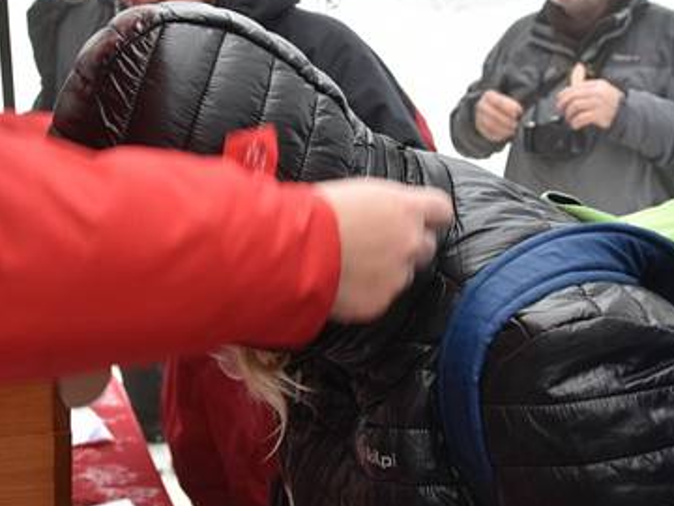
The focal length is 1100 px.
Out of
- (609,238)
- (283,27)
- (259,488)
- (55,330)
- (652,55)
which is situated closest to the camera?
(55,330)

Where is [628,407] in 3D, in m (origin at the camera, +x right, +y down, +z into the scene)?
(0.24, 0.13, 0.93)

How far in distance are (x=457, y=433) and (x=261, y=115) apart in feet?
1.11

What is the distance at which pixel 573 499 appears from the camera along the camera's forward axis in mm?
926

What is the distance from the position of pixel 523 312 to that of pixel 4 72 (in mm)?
3253

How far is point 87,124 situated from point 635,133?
2.06 m

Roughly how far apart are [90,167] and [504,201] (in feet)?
1.80

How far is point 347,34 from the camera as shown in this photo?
224cm

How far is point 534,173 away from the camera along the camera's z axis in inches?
122

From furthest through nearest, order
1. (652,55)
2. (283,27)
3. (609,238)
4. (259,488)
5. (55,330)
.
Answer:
(652,55), (283,27), (259,488), (609,238), (55,330)

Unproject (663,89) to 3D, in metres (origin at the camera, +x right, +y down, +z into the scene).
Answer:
(0.87, -0.44, 2.99)

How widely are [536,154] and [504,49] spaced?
1.30ft

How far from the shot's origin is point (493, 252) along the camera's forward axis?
1.04 meters

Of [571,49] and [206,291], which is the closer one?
[206,291]

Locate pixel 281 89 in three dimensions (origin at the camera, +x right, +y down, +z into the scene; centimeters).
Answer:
(-5, -15, 103)

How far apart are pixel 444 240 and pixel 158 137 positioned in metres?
0.29

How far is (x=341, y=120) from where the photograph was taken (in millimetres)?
1062

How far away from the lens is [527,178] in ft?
10.2

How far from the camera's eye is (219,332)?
709mm

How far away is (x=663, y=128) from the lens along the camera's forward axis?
9.44ft

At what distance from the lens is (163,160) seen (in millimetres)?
703

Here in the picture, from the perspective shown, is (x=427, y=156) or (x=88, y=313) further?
(x=427, y=156)
